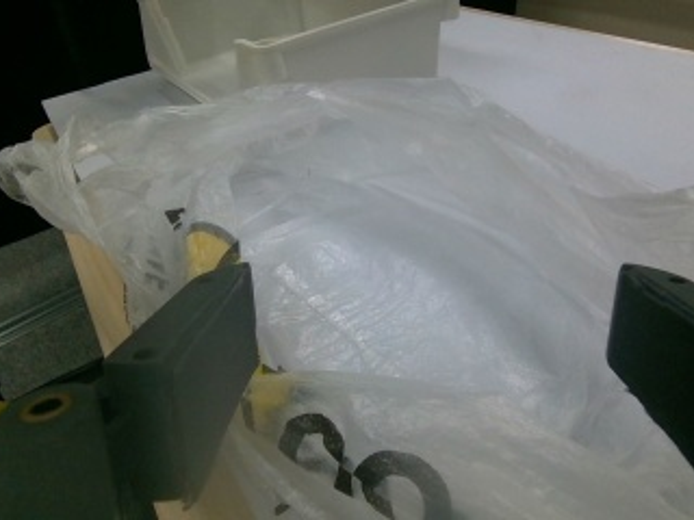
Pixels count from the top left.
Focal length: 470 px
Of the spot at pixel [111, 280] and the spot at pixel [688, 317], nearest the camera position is the spot at pixel [688, 317].
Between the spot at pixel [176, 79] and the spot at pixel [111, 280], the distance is 28.3 cm.
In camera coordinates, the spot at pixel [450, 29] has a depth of 55.3 cm.
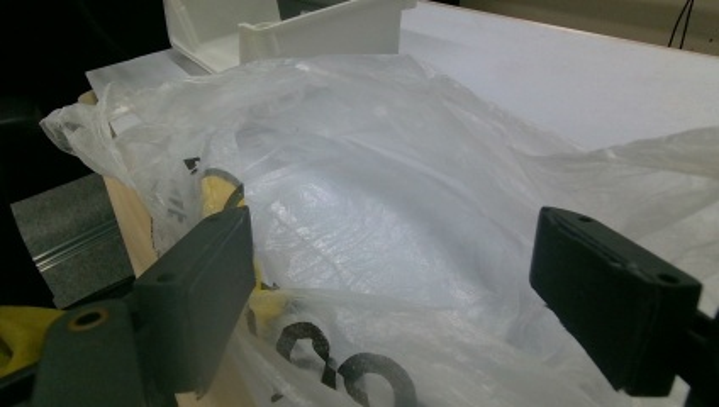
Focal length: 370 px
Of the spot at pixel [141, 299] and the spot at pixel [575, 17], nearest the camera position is the spot at pixel [141, 299].
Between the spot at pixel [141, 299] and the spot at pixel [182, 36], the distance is 54.3 cm.
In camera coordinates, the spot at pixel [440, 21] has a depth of 52.3 cm.
